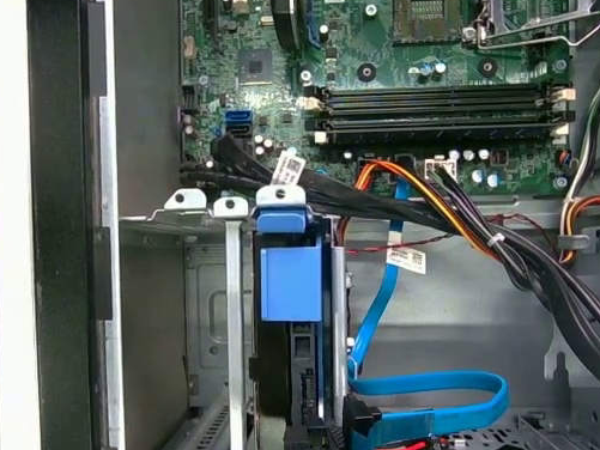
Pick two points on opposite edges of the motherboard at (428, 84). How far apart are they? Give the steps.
Physical size: about 24.2 cm
Edges: (183, 84), (569, 84)
Apparent size = 569 - 183 = 386 px
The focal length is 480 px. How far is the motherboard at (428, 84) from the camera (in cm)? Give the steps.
Distance from the camera = focal length * physical size / apparent size = 480 * 24.2 / 386 = 30.1 cm
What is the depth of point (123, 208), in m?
0.190
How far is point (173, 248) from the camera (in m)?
0.299
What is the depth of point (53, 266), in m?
0.159
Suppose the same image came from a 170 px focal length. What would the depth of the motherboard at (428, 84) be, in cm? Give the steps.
Distance from the camera = focal length * physical size / apparent size = 170 * 24.2 / 386 = 10.7 cm
